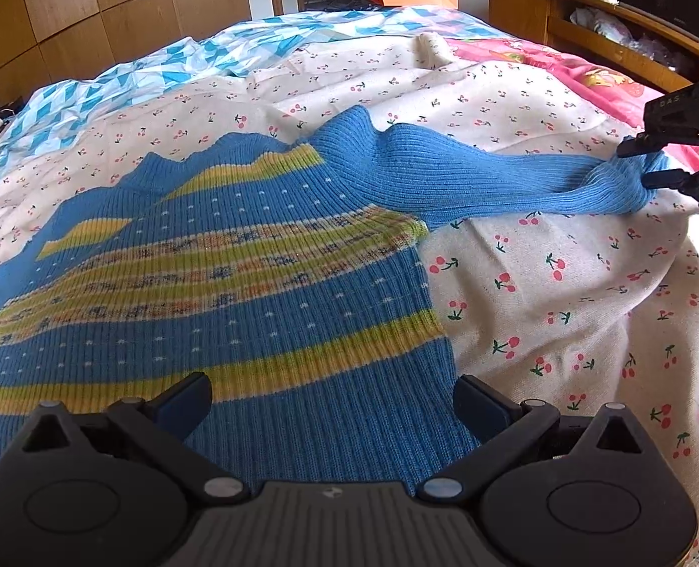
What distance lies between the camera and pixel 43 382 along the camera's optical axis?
17.0 cm

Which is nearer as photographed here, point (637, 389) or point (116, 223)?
point (637, 389)

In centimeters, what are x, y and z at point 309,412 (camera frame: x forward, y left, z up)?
(16.9, 1.9, -6.1)

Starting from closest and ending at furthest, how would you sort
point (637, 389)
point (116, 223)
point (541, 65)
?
point (637, 389), point (116, 223), point (541, 65)

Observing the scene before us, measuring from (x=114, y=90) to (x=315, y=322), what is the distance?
754mm

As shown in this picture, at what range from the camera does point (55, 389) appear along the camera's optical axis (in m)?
0.168

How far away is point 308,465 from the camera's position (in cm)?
15.2

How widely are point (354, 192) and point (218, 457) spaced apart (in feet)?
0.619

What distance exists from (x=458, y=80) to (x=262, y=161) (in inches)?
9.94

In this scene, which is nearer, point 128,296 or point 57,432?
point 57,432

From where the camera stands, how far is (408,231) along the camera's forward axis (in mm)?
221

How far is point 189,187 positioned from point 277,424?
7.66 inches

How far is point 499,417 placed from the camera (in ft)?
0.327

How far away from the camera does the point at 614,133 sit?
1.098ft

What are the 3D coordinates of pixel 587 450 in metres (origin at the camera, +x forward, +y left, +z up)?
(0.065, -0.054, -0.037)

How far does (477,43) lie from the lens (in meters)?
0.594

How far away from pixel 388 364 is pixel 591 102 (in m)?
0.445

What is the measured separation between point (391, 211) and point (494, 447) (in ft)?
0.629

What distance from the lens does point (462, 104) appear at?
0.370 metres

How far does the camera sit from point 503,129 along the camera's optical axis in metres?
0.334

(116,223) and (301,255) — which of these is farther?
(116,223)

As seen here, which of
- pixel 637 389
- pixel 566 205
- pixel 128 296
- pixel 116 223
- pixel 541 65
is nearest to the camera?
pixel 637 389

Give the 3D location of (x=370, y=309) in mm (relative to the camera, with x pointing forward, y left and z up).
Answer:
(206, -12, -14)
